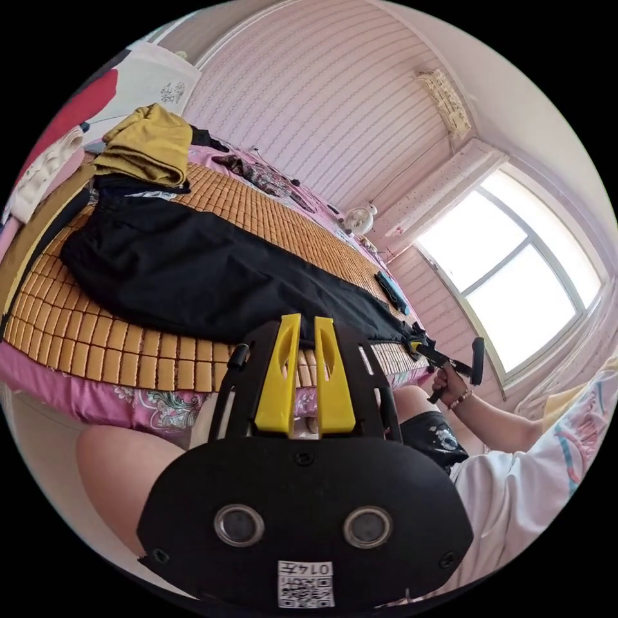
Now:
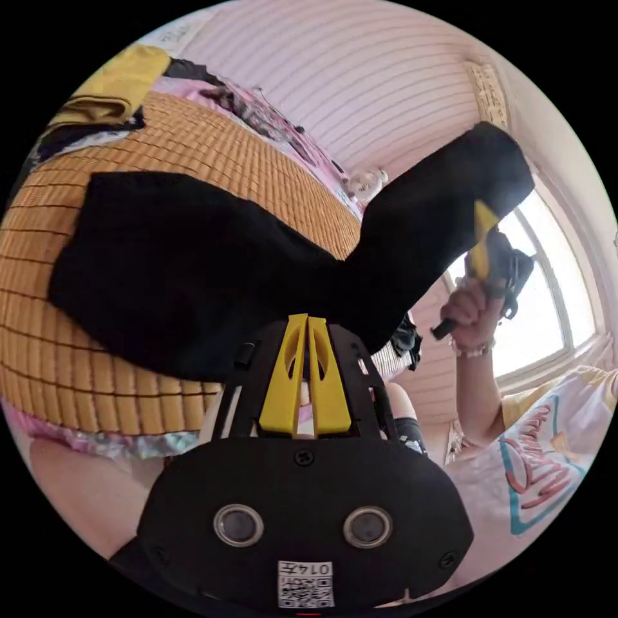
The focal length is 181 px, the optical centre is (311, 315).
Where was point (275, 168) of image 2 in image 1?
[285, 220]
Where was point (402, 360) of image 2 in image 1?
[418, 362]
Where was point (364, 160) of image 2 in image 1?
[354, 199]
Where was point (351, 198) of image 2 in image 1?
[348, 234]
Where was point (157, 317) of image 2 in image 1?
[233, 311]
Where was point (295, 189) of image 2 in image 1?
[303, 235]
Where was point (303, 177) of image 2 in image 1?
[307, 224]
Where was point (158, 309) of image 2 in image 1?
[234, 307]
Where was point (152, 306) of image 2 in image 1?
[230, 305]
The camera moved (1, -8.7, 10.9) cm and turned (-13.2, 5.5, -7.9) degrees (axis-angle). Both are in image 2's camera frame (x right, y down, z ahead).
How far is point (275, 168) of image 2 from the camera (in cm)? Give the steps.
In image 1: (285, 220)
Lens distortion: too large to triangulate
Depth by eye ≈ 45.0 cm
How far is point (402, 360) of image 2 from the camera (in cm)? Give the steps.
In image 1: (418, 362)
Lens distortion: too large to triangulate
Depth by eye ≈ 71.0 cm
